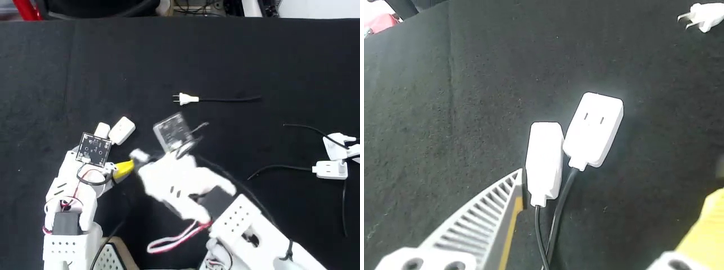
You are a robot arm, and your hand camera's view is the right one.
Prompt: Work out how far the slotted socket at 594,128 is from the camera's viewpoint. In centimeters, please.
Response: 18.4 cm.

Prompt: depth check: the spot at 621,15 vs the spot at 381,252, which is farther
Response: The spot at 621,15 is deeper.

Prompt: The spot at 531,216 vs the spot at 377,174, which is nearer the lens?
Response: The spot at 531,216 is nearer the lens.

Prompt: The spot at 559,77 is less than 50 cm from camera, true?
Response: yes

